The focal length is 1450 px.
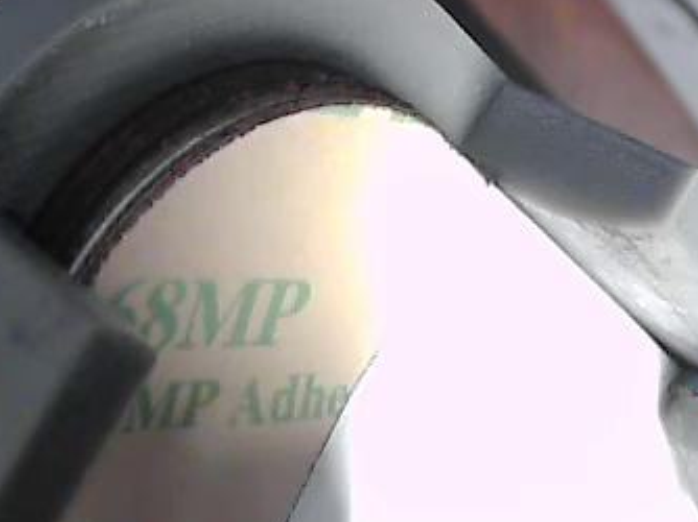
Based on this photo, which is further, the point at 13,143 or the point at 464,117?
the point at 464,117

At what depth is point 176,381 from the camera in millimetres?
105

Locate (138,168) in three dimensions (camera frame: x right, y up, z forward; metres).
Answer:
(-0.015, 0.006, 0.098)

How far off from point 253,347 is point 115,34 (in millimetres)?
27

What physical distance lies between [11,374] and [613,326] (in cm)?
8.1

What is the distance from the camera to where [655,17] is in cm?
195.0

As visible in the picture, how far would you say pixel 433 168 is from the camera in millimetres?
116

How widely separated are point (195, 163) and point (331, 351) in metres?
0.025

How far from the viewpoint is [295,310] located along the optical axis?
0.366 ft

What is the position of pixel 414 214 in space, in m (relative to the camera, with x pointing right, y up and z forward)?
(0.005, 0.004, 0.117)

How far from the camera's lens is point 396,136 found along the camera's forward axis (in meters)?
0.111

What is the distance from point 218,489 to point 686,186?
0.148ft

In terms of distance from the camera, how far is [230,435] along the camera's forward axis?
112 millimetres

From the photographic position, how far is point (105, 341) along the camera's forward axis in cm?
7.9

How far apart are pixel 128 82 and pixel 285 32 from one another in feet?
0.047

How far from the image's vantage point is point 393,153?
0.112 meters

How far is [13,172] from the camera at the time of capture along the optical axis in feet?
0.317

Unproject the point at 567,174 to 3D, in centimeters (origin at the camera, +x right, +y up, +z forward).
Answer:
(1.8, 0.7, 12.1)

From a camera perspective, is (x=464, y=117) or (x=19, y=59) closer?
(x=19, y=59)
